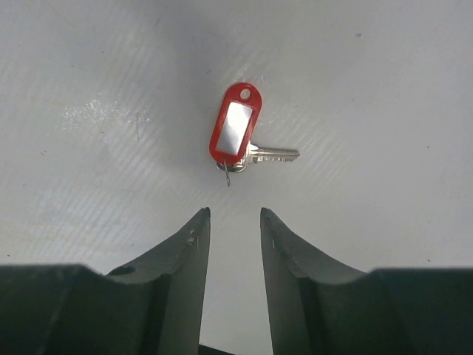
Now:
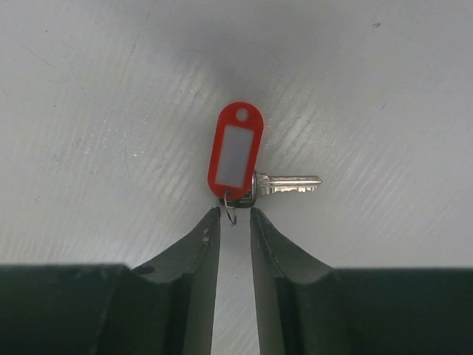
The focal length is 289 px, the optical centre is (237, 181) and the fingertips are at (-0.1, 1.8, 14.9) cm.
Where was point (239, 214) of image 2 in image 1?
[232, 177]
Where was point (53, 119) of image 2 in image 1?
[69, 78]
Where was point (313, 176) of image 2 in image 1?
[294, 150]
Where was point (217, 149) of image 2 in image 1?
[220, 122]
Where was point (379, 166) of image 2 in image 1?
[342, 146]
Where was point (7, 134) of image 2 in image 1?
[18, 87]
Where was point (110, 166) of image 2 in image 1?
[120, 127]
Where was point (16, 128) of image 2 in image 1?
[28, 82]
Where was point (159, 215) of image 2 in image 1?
[161, 174]
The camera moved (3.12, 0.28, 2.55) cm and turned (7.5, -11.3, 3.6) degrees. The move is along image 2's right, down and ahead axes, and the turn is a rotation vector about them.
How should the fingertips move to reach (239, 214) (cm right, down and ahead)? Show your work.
Same point in image 1: (232, 177)
Lens distortion: small
Corrected for the turn = (232, 177) rotated by (-7.5, 11.3, -3.6) degrees = (291, 214)
Parallax in x = 291 - 239 = 52 px
Pixels from centre = 291 - 237 = 54 px
Depth = (focal length · move right - pixels from centre · move ahead) / parallax = (289 · 3.12 - 54 · 2.55) / 52 = (901.68 - 137.7) / 52 = 763.98 / 52 = 14.7 cm
Right of the camera = (x - centre x) · depth / focal length = (239 - 237) · 14.7 / 289 = 0.1 cm
Down from the camera = (y - centre y) · depth / focal length = (214 - 181) · 14.7 / 289 = 1.7 cm
From the fingertips = (right, down, depth) - fingertips = (0.1, 1.7, 14.7) - (-0.1, 1.8, 14.9) = (0.2, -0.1, -0.2) cm
Between the fingers? yes
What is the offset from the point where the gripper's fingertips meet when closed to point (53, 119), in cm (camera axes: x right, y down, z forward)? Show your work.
Same point in image 1: (69, 78)
Lens distortion: small
Corrected for the turn = (69, 78) rotated by (-7.5, 11.3, -3.6) degrees = (138, 134)
Parallax in x = 138 - 53 = 85 px
Pixels from centre = 138 - 237 = -99 px
Depth = (focal length · move right - pixels from centre · move ahead) / parallax = (289 · 3.12 - (-99) · 2.55) / 85 = (901.68 - (-252.45)) / 85 = 1154.13 / 85 = 13.6 cm
Right of the camera = (x - centre x) · depth / focal length = (53 - 237) · 13.6 / 289 = -8.7 cm
Down from the camera = (y - centre y) · depth / focal length = (119 - 181) · 13.6 / 289 = -2.9 cm
From the fingertips = (right, down, depth) - fingertips = (-8.7, -2.9, 13.6) - (-0.1, 1.8, 14.9) = (-8.6, -4.7, -1.3) cm
Between the fingers? no
